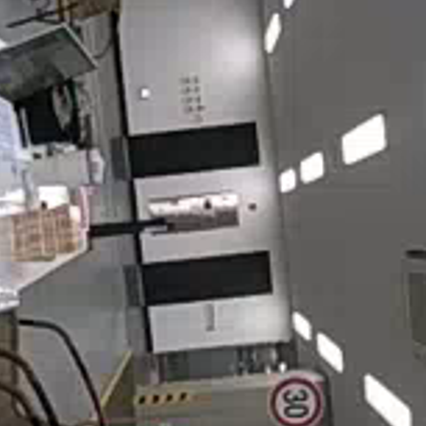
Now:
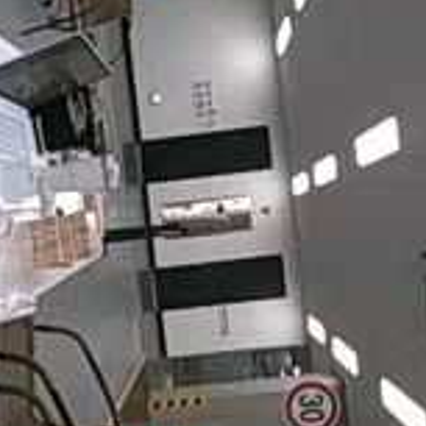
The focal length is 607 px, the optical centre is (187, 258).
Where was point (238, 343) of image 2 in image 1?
[224, 339]
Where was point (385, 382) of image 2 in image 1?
[369, 379]
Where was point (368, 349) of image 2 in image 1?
[353, 346]
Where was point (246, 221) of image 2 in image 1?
[233, 217]
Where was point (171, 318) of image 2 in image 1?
[157, 314]
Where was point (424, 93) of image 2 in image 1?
[411, 92]
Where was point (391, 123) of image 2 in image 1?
[378, 121]
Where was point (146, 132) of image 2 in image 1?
[133, 126]
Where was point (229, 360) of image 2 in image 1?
[216, 356]
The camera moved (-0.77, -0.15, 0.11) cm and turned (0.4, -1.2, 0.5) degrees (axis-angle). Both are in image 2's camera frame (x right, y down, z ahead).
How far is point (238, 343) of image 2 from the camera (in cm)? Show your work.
Same point in image 1: (224, 339)
Lens distortion: small
With the camera's turn undone = (224, 339) rotated by (-0.4, 1.2, -0.5) degrees = (238, 343)
Disparity in x = 238 - 238 = 0 px, too small to triangulate
Estimated depth: about 961.5 cm
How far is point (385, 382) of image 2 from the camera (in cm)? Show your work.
Same point in image 1: (369, 379)
Lens distortion: small
With the camera's turn undone = (369, 379) rotated by (-0.4, 1.2, -0.5) degrees = (384, 383)
Disparity in x = 384 - 385 = -1 px, too small to triangulate
Estimated depth: about 596.4 cm
